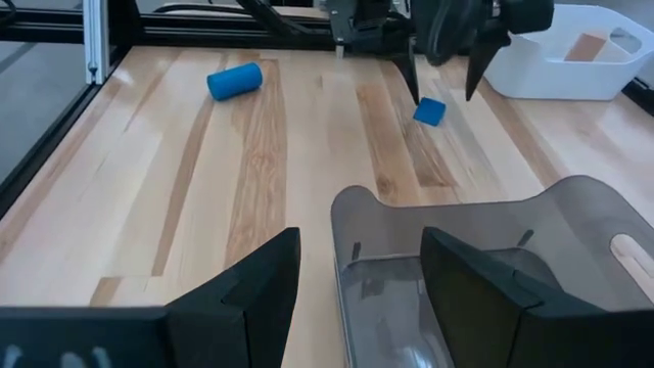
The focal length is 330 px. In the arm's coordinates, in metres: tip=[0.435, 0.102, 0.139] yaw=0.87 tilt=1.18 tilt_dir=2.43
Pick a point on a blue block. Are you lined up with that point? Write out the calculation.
Blue block: at (430, 111)
Going straight down, the gripper lands: below the image
Gap right in the image ≈ 0.109 m
Gap up in the image ≈ 0.280 m
Image right, in the arm's axes = (cos(yaw), sin(yaw)) = (cos(0.87), sin(0.87)) = (0.645, 0.764)
Image up, in the arm's axes = (-sin(yaw), cos(yaw)) = (-0.764, 0.645)
Move = gap right × image right + gap up × image up = 0.109 × (0.645, 0.764) + 0.280 × (-0.764, 0.645) = (-0.144, 0.264) m
Goal = tip + move = (0.435, 0.102) + (-0.144, 0.264) = (0.291, 0.366) m
Distance to move = √((-0.144)² + 0.264²) = 0.301 m
Lined up (within 0.02 m)? 0.301 ≥ 0.02, so no
